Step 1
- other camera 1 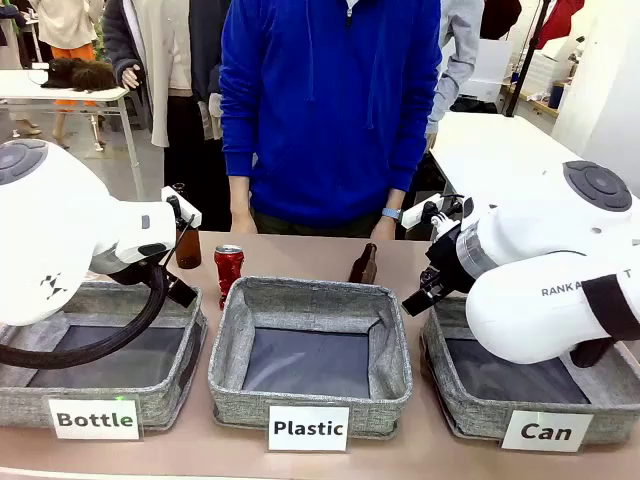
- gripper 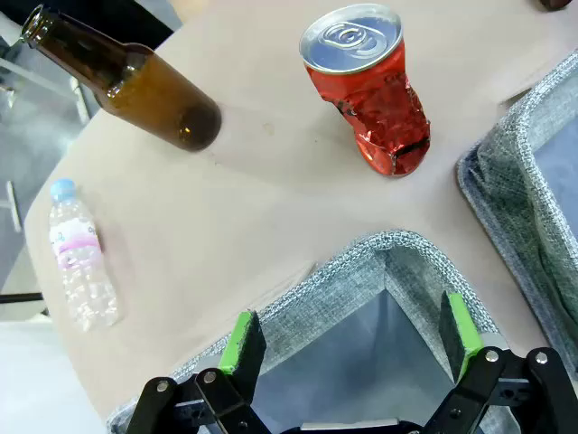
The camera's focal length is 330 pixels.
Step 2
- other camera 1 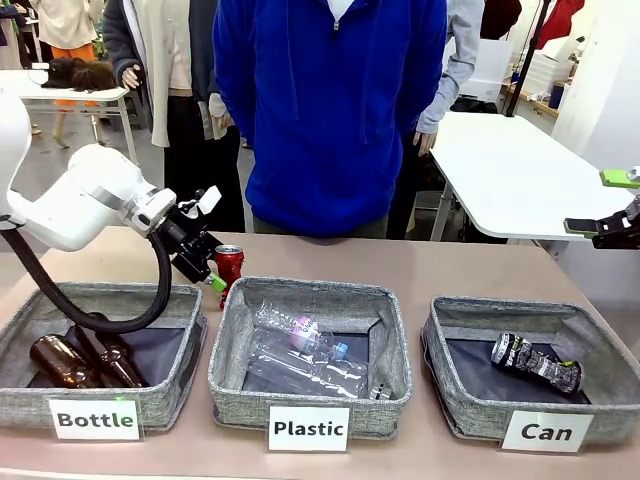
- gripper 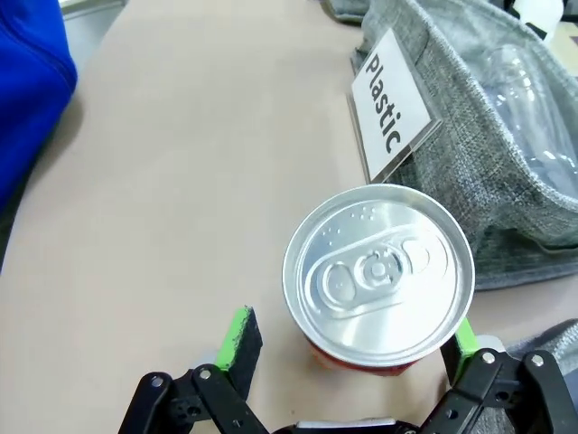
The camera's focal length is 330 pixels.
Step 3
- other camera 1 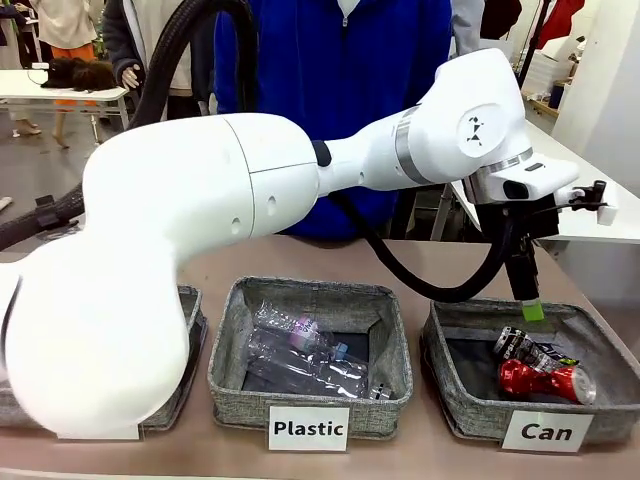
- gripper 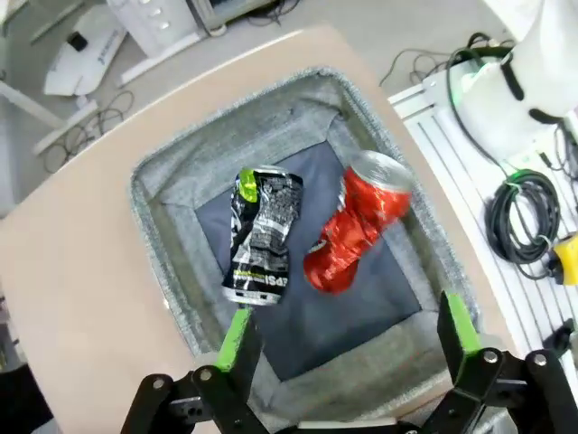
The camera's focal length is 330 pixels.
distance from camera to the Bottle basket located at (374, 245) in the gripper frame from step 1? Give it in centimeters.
approx. 15.3 centimeters

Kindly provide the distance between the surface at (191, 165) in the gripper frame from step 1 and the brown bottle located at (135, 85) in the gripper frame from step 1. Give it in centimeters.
approx. 10.8 centimeters

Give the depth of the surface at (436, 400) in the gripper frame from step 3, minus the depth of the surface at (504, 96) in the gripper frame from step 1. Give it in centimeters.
7.7 centimeters

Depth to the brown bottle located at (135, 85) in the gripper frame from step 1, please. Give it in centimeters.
approx. 19.4 centimeters

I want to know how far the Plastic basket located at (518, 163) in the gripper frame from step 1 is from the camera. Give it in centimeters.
approx. 12.1 centimeters

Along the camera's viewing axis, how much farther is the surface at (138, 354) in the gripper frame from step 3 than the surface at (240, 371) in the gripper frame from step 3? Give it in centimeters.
approx. 21.8 centimeters

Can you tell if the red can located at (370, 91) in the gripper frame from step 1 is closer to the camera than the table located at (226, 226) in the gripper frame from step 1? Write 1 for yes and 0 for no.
1

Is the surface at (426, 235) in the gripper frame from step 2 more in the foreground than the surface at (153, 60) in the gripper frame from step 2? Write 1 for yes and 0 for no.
1

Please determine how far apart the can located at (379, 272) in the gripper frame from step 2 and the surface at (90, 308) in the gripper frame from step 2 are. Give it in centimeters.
approx. 18.8 centimeters

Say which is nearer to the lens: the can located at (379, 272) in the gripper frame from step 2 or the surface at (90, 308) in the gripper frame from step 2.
the can located at (379, 272) in the gripper frame from step 2

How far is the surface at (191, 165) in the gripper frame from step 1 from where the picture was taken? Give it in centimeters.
approx. 29.3 centimeters

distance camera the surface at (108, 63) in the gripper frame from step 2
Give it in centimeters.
approx. 31.1 centimeters

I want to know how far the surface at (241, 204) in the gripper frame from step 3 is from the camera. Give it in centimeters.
approx. 29.6 centimeters

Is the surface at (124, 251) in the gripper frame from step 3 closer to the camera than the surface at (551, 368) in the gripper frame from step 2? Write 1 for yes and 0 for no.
0

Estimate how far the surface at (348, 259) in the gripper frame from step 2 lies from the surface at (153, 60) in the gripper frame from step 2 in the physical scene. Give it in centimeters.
approx. 34.0 centimeters

